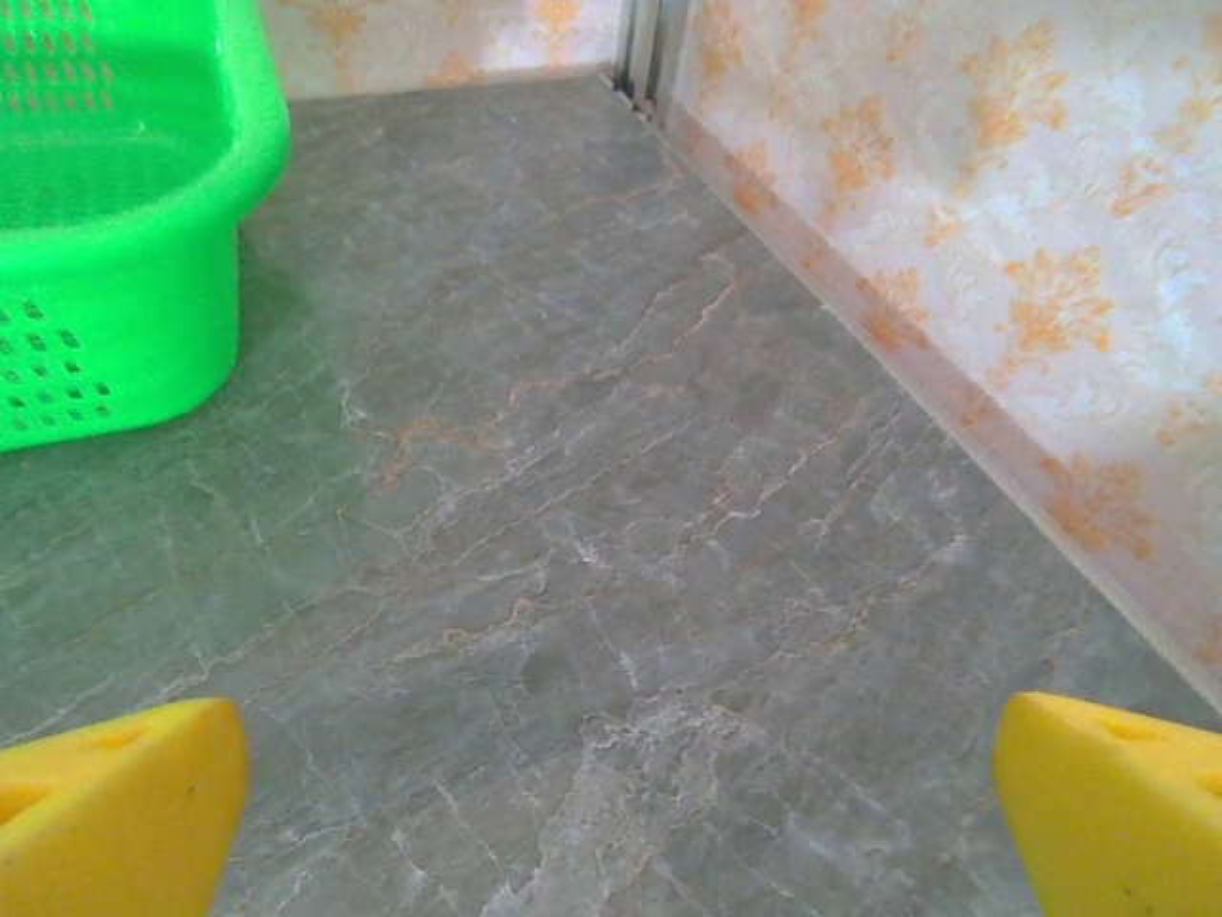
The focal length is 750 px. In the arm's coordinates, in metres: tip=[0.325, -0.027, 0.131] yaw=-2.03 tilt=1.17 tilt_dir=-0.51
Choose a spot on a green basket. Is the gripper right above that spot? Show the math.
Green basket: at (142, 109)
Spot straight below the gripper: (567, 909)
Offset right in the image ≈ -0.217 m
Offset up in the image ≈ 0.319 m
Image right, in the arm's axes = (cos(yaw), sin(yaw)) = (cos(-2.03), sin(-2.03)) = (-0.443, -0.896)
Image up, in the arm's axes = (-sin(yaw), cos(yaw)) = (0.896, -0.443)
Move = offset right × image right + offset up × image up = -0.217 × (-0.443, -0.896) + 0.319 × (0.896, -0.443) = (0.382, 0.053) m
Goal = tip + move = (0.325, -0.027) + (0.382, 0.053) = (0.707, 0.026) m
Length of the move = √(0.382² + 0.053²) = 0.386 m
Lined up (within 0.02 m)? 0.386 ≥ 0.02, so no
